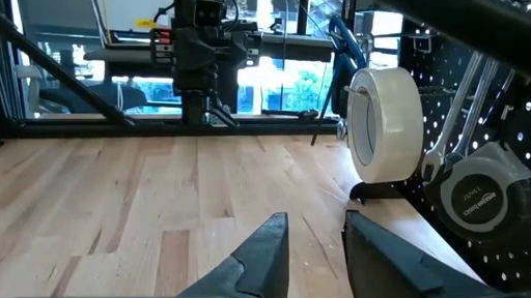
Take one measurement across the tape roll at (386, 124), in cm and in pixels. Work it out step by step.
Actual size: about 10.6 cm
Edges: (385, 68), (385, 181)
Size in the image = 181 - 68 = 113 px
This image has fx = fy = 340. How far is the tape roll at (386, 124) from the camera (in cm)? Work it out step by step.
Distance = focal length * actual size / size in the image = 340 * 10.6 / 113 = 31.9 cm
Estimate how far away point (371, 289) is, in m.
0.081
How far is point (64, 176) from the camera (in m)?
0.509
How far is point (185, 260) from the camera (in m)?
0.354
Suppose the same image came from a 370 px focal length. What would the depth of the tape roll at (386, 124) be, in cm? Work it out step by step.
Distance = focal length * actual size / size in the image = 370 * 10.6 / 113 = 34.7 cm
